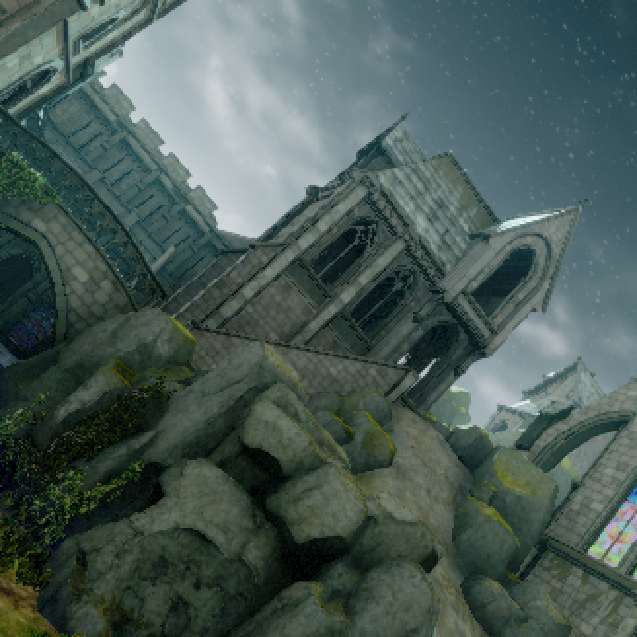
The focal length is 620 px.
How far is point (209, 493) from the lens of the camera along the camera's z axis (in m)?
15.6

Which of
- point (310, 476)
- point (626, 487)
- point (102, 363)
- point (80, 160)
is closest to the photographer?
point (310, 476)

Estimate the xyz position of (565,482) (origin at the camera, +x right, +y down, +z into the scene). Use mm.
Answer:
(19566, 12684, 49260)

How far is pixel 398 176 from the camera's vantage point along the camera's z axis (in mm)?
31556

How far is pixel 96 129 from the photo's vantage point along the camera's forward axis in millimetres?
43276

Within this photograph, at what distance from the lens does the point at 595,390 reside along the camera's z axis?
69.2 m

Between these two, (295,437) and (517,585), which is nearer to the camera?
(295,437)

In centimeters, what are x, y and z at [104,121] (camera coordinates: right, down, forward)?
(-1488, -1389, 4337)

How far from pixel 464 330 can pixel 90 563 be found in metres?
23.1

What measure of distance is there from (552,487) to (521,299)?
1039 centimetres

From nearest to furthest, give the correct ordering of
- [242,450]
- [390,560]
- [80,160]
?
[390,560] → [242,450] → [80,160]

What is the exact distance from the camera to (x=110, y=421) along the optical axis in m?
19.6

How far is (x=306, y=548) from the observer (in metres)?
15.4

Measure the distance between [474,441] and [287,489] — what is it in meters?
13.9

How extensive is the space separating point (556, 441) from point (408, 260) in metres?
11.5

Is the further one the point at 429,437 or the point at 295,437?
the point at 429,437

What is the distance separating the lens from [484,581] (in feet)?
70.2

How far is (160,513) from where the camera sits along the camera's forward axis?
15.1m

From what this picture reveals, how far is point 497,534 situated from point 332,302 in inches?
482

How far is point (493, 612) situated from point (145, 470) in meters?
12.2

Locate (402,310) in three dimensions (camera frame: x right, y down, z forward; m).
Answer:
(4.34, -0.50, 31.60)

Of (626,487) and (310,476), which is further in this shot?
(626,487)

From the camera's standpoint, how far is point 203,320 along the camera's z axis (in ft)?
90.5
